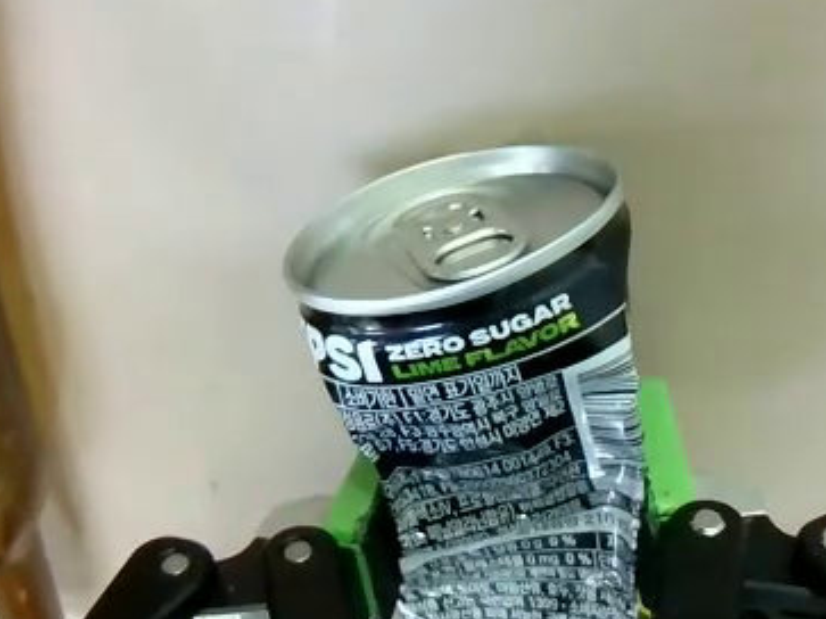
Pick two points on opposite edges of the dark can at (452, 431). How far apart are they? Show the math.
True size ≈ 4.2 cm
Endpoints: (351, 437), (637, 422)
Size in the image = sqrt((637 - 351)^2 + (437 - 422)^2) = 286 px
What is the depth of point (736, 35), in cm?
13.1
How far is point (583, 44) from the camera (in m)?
0.133
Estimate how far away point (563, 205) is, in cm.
11.6
